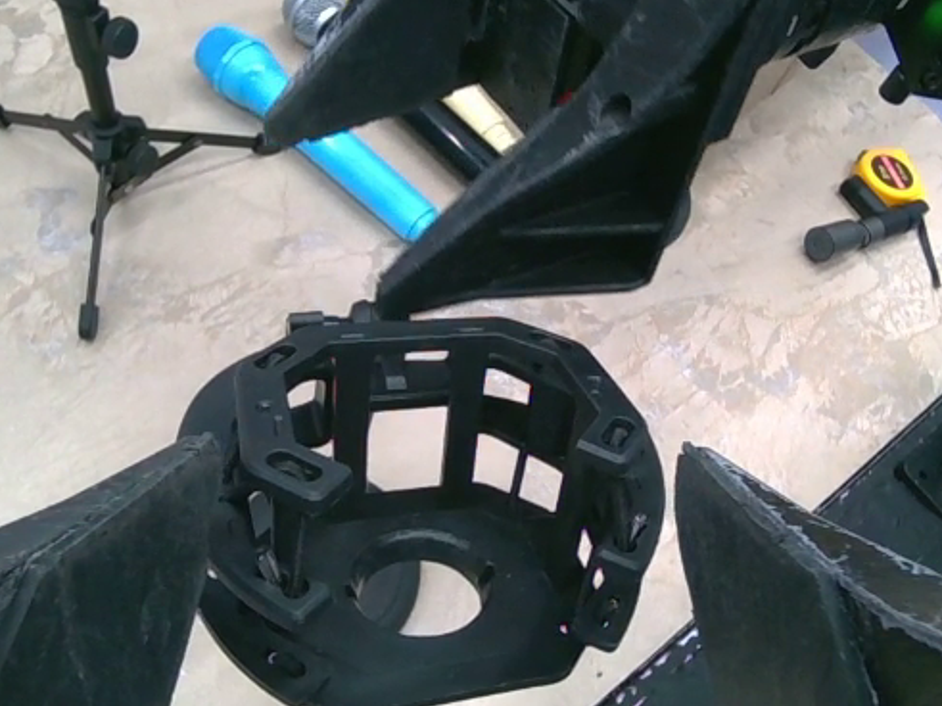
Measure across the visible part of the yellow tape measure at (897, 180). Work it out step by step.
True size: about 6.1 cm
Opposite edges: (867, 150), (917, 200)
Apparent size = sqrt((917 - 867)^2 + (200 - 150)^2) = 71 px
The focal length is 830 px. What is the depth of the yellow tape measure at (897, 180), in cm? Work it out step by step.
Depth = focal length * true size / apparent size = 830 * 6.1 / 71 = 71.3 cm
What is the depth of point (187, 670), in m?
0.418
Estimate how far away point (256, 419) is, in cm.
15.9
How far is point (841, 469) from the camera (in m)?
0.569
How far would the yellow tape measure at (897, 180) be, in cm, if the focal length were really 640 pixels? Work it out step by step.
Depth = focal length * true size / apparent size = 640 * 6.1 / 71 = 55.0 cm
